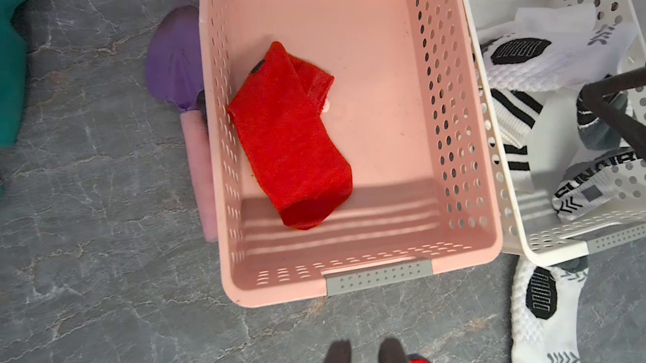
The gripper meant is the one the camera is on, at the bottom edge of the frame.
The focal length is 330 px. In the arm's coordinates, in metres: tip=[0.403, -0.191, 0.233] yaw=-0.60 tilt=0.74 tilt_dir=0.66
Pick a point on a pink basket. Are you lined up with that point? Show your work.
Pink basket: at (464, 166)
Where the gripper would land if it went straight down: (304, 300)
Offset right in the picture ≈ 0.144 m
Offset up in the picture ≈ 0.101 m
Picture right, in the arm's axes = (cos(yaw), sin(yaw)) = (cos(-0.60), sin(-0.60)) = (0.825, -0.565)
Picture up, in the arm's axes = (-sin(yaw), cos(yaw)) = (0.565, 0.825)
Move = offset right × picture right + offset up × picture up = 0.144 × (0.825, -0.565) + 0.101 × (0.565, 0.825) = (0.176, 0.002) m
Target = tip + move = (0.403, -0.191) + (0.176, 0.002) = (0.579, -0.189) m
Length of the move = √(0.176² + 0.002²) = 0.176 m
Lined up (within 0.02 m)? 0.176 ≥ 0.02, so no
